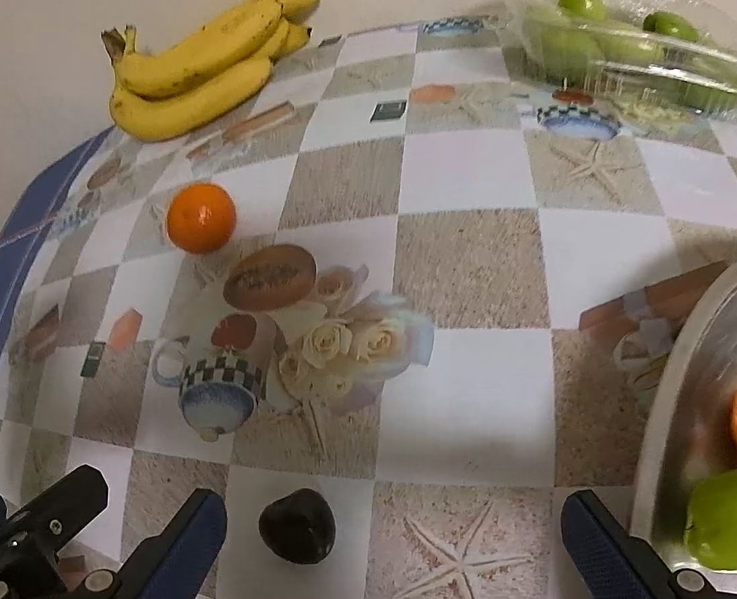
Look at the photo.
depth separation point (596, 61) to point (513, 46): 7.0 cm
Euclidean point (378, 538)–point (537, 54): 27.9 cm
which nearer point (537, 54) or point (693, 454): Point (693, 454)
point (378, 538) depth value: 13.1 cm
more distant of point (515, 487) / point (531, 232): Point (531, 232)
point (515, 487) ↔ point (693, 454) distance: 7.3 cm
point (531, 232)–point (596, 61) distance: 14.0 cm
